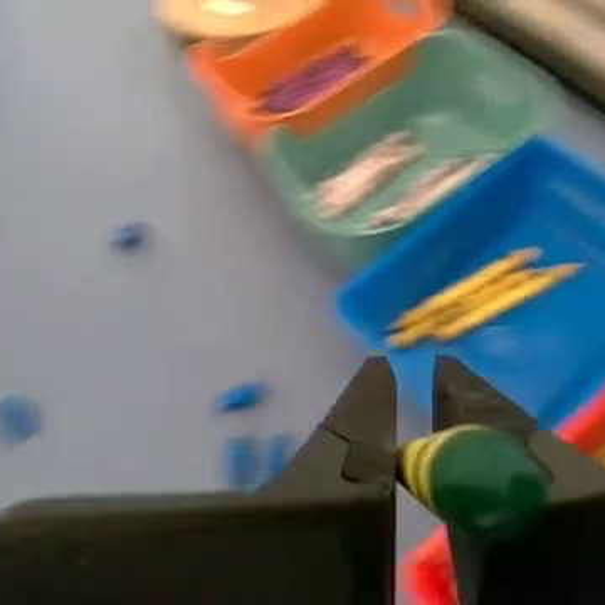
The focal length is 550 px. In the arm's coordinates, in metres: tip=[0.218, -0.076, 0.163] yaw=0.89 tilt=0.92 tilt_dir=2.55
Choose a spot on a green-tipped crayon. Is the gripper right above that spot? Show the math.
Green-tipped crayon: pixel (473, 474)
Where the gripper would land: (424, 532)
Error right in the image ≈ 0.006 m
Error up in the image ≈ -0.027 m (measured in the arm's xy plane; from this camera angle, the point appears above the landing spot)
Image right, in the arm's axes = (cos(yaw), sin(yaw)) = (cos(0.89), sin(0.89)) = (0.629, 0.777)
Image up, in the arm's axes = (-sin(yaw), cos(yaw)) = (-0.777, 0.629)
Move = error right × image right + error up × image up = 0.006 × (0.629, 0.777) + (-0.027) × (-0.777, 0.629) = (0.025, -0.012) m
New position = tip + move = (0.218, -0.076) + (0.025, -0.012) = (0.243, -0.088) m
Distance to move = √(0.025² + (-0.012)²) = 0.028 m
Lined up (within 0.02 m)? 0.028 ≥ 0.02, so no
